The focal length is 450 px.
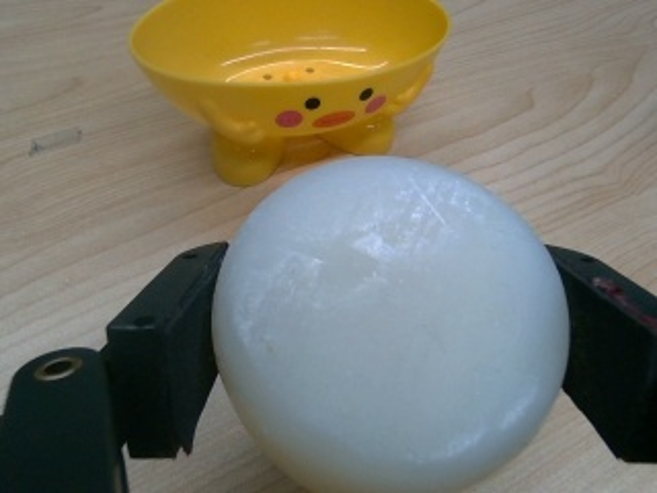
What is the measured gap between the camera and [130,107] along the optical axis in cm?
21.7

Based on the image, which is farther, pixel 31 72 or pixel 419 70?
pixel 31 72

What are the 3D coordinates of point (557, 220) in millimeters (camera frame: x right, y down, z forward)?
(107, -12, 205)

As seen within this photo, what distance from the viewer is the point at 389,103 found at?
179 millimetres

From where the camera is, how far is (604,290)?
76 millimetres

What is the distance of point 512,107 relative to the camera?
0.25m

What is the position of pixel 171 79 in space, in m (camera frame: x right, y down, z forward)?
(-0.053, -0.056, 0.150)

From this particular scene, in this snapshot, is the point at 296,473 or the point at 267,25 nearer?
the point at 296,473

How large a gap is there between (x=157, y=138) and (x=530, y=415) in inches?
7.60

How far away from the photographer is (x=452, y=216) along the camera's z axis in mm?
79

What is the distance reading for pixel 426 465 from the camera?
0.211 ft

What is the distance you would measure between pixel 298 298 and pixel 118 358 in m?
0.03

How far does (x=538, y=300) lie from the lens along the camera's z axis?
7.5 cm

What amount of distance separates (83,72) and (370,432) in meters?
0.24

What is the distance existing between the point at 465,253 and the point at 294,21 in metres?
0.17

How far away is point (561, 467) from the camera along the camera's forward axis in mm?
145

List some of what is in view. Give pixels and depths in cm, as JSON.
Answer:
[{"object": "ball", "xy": [391, 329], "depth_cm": 7.1}]
